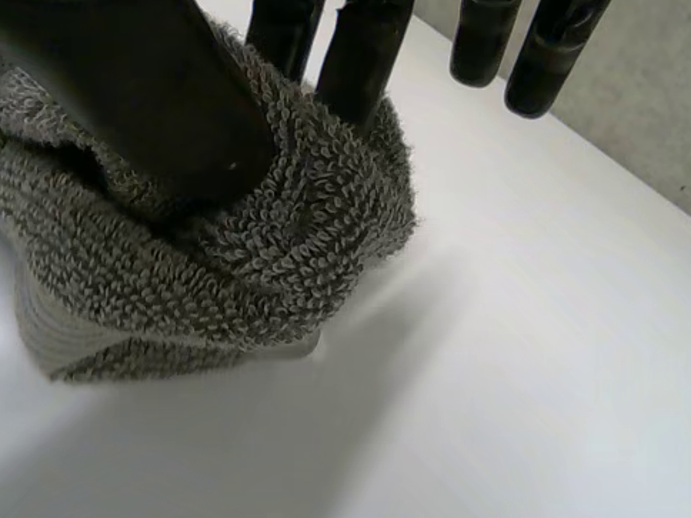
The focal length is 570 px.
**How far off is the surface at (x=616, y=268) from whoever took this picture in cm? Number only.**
45.3

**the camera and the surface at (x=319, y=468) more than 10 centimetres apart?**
yes

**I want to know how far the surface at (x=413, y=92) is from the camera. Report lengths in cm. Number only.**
50.7

